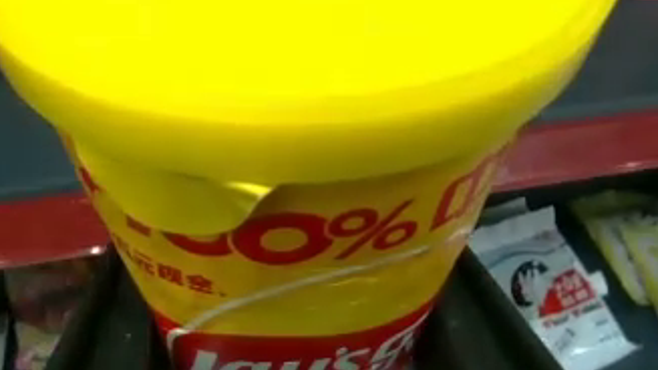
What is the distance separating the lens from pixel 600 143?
439mm

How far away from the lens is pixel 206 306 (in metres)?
0.075

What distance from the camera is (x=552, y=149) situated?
430 mm

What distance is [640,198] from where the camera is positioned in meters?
1.000

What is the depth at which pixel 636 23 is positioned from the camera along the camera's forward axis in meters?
0.537

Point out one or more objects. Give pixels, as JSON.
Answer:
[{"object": "red chips can", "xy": [284, 177]}]

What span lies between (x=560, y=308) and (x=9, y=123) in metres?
0.657

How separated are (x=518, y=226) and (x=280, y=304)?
2.784ft

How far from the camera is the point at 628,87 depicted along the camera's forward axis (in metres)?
0.458

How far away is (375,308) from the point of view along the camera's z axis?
0.078 metres

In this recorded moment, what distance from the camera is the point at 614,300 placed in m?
0.872

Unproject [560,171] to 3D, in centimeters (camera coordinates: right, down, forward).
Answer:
(14.2, -0.7, 43.5)

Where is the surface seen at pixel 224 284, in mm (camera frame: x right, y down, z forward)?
(-11, 11, 70)
